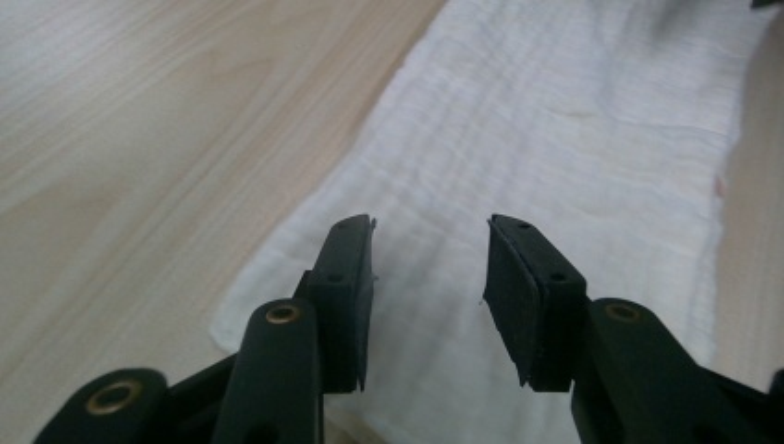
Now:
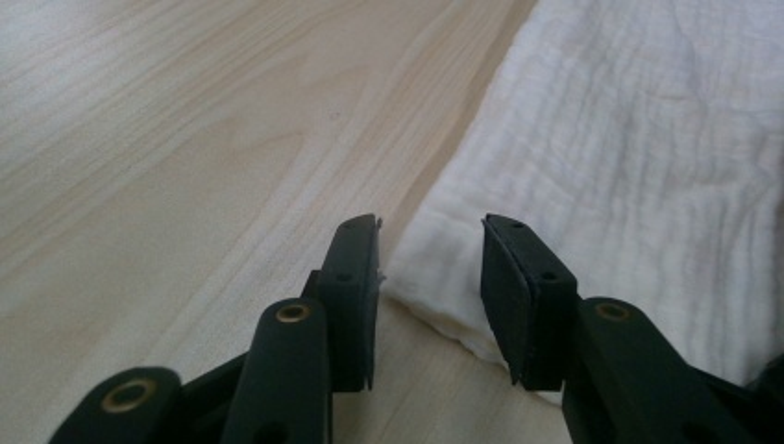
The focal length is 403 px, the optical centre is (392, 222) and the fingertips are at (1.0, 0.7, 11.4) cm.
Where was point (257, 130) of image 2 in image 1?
[235, 59]
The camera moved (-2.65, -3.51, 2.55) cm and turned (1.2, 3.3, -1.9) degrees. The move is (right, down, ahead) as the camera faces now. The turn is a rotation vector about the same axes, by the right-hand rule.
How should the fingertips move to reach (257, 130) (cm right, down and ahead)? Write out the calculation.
Match in image 1: (235, 59)
Lens distortion: small
Without the rotation = (235, 59) rotated by (-1.2, -3.3, 1.9) degrees = (215, 59)
Disparity in y = 59 − 130 = -71 px
Pixels from centre = 59 − 222 = -163 px
Depth = (focal length × move down − pixels from centre × move ahead) ÷ disparity = (403 × (-3.51) − (-163) × 2.55) ÷ (-71) = (-1414.53 − (-415.65)) ÷ (-71) = -998.88 ÷ (-71) = 14.1 cm
Right of the camera = (x − centre x) × depth ÷ focal length = (257 − 392) × 14.1 ÷ 403 = -4.7 cm
Down from the camera = (y − centre y) × depth ÷ focal length = (130 − 222) × 14.1 ÷ 403 = -3.2 cm
Offset = (right, down, depth) − fingertips = (-4.7, -3.2, 14.1) − (1.0, 0.7, 11.4) = (-5.7, -3.9, 2.7) cm
Is that point where the fingertips would close? no
